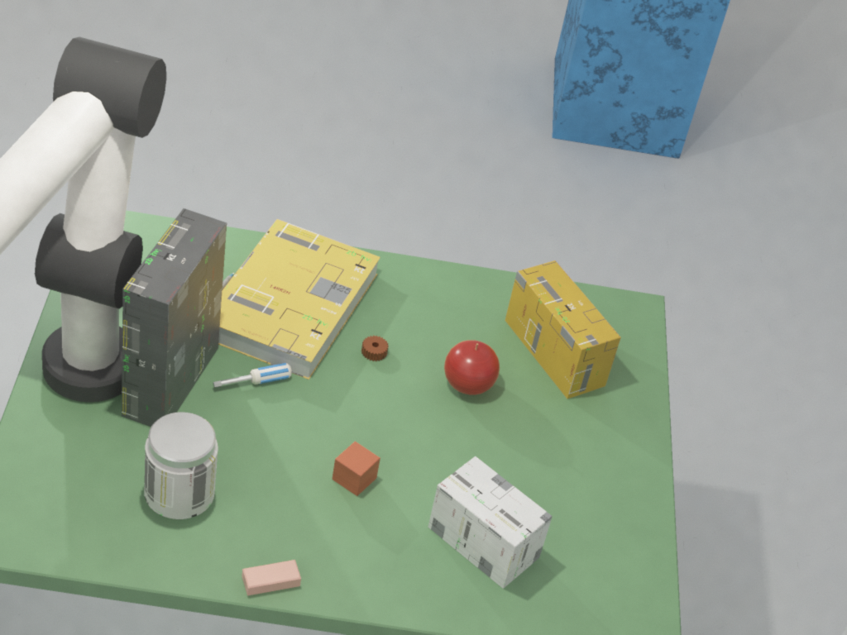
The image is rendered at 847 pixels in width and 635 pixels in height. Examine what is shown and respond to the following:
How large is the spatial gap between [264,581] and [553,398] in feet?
1.661

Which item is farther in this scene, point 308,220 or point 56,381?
point 308,220

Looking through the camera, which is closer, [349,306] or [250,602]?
[250,602]

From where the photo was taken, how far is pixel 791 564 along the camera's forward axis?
9.185ft

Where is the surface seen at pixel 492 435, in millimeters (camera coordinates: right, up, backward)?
(90, -153, -2029)

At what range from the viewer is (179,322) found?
73.38 inches

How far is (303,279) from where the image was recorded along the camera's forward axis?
7.028ft

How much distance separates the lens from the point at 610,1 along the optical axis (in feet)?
11.020

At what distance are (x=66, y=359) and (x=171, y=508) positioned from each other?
0.867 ft

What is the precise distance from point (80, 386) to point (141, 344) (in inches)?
5.35

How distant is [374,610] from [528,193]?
5.877ft

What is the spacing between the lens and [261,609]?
1.789 m

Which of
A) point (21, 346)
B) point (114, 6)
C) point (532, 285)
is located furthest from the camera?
point (114, 6)

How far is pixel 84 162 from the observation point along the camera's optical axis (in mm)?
1763

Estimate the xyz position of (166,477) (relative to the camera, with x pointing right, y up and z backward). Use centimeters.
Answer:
(-29.7, -18.5, -180.2)

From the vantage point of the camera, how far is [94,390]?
1.955 m

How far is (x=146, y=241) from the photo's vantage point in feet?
7.228

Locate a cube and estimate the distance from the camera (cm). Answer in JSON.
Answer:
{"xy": [356, 468], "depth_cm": 190.3}

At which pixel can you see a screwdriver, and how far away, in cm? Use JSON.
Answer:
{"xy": [260, 375], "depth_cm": 202.3}
